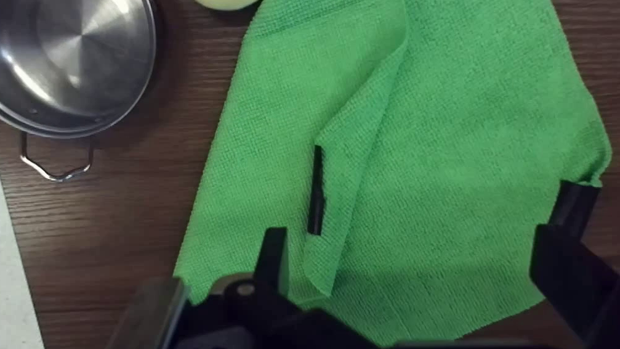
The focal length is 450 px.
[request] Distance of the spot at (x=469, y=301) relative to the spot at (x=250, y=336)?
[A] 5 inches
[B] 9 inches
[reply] B
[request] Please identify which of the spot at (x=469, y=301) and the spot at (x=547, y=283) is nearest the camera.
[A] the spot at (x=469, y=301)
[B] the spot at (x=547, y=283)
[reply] B
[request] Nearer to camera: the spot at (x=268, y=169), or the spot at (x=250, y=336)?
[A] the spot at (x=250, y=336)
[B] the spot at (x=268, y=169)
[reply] A
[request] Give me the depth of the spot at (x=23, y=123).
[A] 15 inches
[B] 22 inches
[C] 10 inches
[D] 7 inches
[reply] C
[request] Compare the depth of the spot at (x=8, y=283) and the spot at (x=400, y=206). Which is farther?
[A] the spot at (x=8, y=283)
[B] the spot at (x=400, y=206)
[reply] A
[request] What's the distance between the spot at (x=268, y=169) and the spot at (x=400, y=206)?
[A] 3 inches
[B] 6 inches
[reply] A
